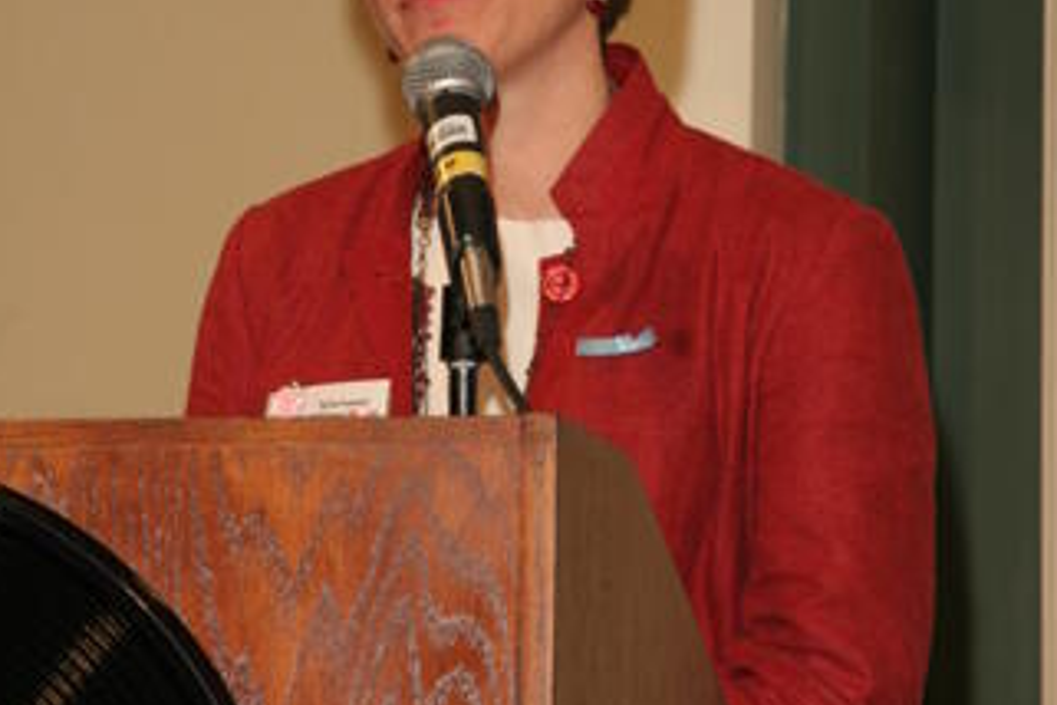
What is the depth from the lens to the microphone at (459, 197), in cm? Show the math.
Edges: (418, 50), (482, 360)
Actual size across the line of sight ≈ 20.6 cm
Apparent size = √((482 − 418)² + (360 − 50)²) = 317 px
Focal length ≈ 7380 px
Distance = focal length × actual size / apparent size = 7380 × 20.6 / 317 = 479.6 cm
